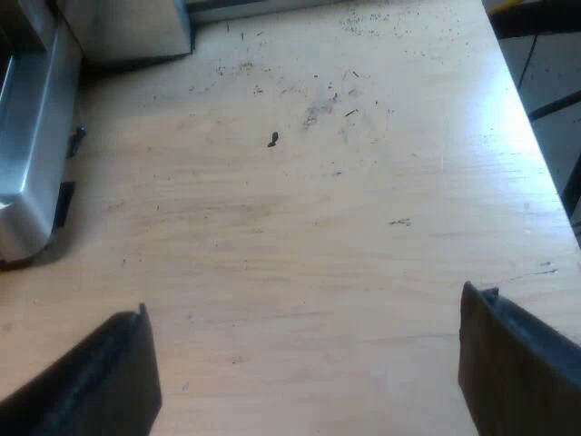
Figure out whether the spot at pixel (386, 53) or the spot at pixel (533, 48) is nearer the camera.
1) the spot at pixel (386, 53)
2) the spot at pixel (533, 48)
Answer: 1
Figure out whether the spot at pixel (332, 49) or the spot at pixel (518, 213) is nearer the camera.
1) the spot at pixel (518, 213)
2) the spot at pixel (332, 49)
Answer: 1
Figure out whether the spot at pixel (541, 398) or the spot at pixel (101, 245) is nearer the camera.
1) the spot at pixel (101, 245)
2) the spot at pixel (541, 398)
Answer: 2
